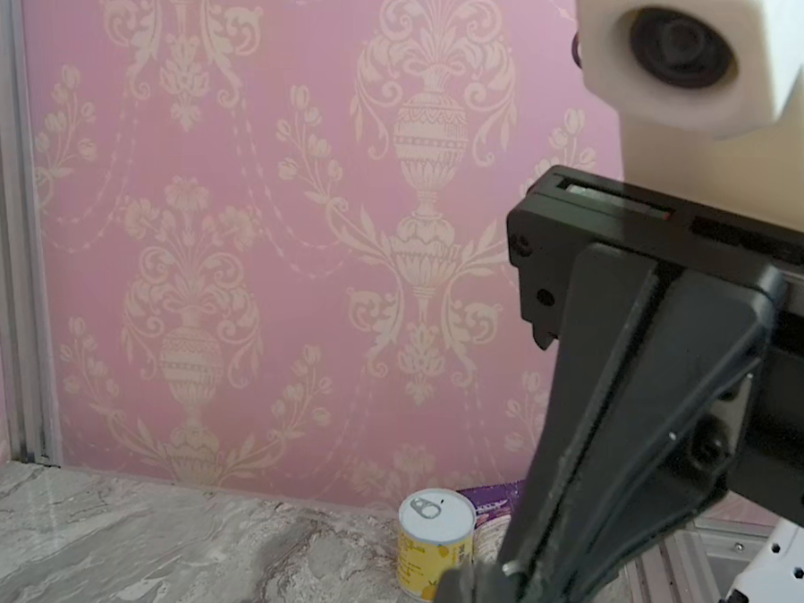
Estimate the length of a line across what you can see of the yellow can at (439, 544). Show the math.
Actual span ≈ 6.9 cm
Opposite edges: (399, 543), (472, 546)
Span in pixels = √((472 − 399)² + (546 − 543)²) = 73 px
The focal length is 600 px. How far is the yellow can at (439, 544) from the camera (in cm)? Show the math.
Distance = focal length × actual span / span in pixels = 600 × 6.9 / 73 = 56.7 cm
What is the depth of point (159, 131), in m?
0.676
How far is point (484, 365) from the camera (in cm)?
70.1
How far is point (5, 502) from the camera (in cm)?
64.3
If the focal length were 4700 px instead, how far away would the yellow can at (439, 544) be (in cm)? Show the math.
Distance = focal length × actual span / span in pixels = 4700 × 6.9 / 73 = 444.2 cm
